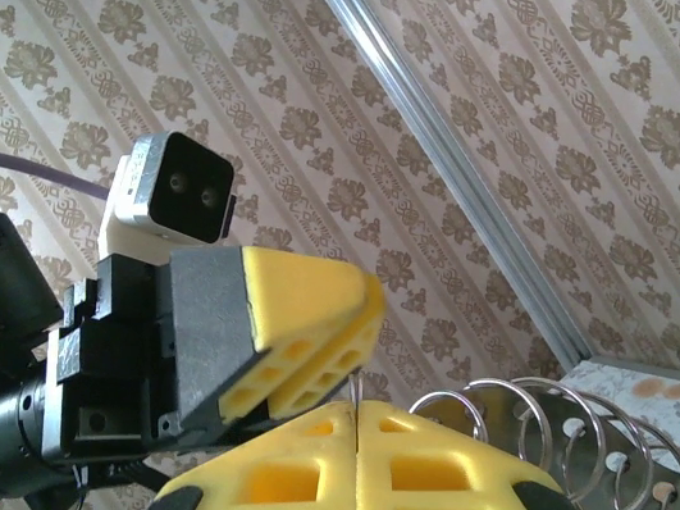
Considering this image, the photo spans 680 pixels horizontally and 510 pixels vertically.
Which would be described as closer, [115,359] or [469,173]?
[115,359]

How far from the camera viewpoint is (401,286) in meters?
0.807

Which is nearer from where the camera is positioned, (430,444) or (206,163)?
(430,444)

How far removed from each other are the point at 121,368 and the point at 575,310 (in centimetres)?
78.2

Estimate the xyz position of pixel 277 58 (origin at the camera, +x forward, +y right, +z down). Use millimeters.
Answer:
(785, -100, -313)

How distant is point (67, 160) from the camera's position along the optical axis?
709 mm

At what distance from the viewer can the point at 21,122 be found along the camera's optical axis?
0.697 m

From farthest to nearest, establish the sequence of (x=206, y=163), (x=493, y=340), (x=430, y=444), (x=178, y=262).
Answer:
(x=493, y=340) → (x=206, y=163) → (x=178, y=262) → (x=430, y=444)

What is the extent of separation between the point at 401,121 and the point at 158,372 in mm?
718

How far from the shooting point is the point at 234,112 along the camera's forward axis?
2.516 feet

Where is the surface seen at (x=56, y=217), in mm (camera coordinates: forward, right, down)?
(704, -398, -53)

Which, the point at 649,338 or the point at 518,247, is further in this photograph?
the point at 518,247

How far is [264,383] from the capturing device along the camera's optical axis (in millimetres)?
160

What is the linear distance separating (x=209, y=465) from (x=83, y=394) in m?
0.113

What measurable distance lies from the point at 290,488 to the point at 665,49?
0.518 metres

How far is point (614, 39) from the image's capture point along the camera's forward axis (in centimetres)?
46.9

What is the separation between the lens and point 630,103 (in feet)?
1.628

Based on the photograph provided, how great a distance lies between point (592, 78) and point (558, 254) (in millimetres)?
308

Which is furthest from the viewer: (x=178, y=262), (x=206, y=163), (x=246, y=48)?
(x=246, y=48)

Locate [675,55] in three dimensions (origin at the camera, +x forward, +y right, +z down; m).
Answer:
(0.430, 0.300, -0.178)

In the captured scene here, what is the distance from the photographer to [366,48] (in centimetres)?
80.1

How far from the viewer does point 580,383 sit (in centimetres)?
74.9
